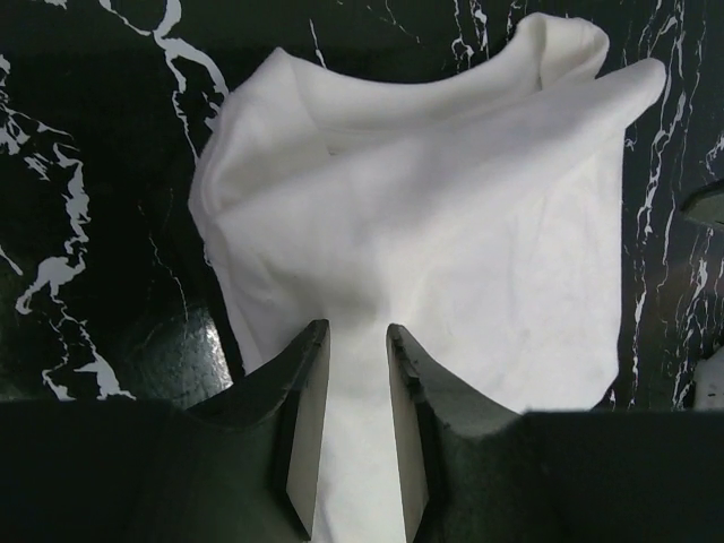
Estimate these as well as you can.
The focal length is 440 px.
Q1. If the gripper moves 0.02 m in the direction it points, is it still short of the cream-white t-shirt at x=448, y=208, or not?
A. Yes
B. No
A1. A

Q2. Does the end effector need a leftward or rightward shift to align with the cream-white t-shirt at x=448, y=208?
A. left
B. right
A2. B

